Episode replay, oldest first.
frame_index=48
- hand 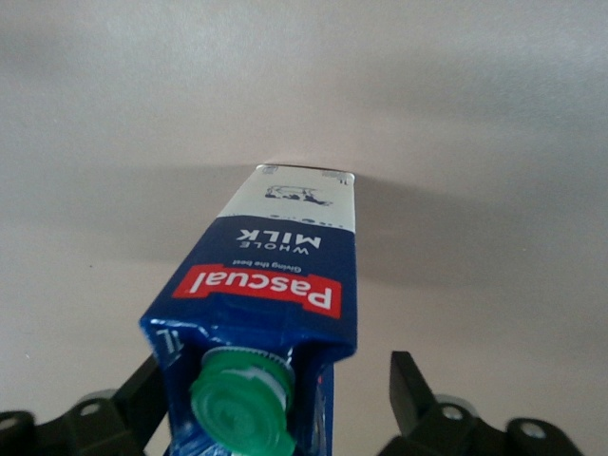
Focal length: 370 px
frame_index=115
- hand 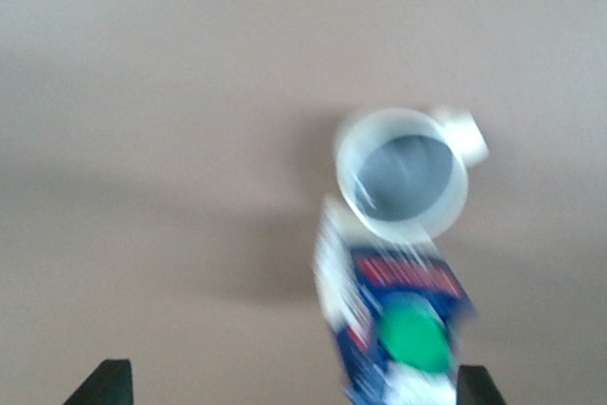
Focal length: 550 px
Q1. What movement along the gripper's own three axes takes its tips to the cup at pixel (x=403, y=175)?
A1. 7.1 cm to the right, 4.5 cm up, 30.2 cm forward

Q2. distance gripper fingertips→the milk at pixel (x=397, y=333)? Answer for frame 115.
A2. 13.9 cm

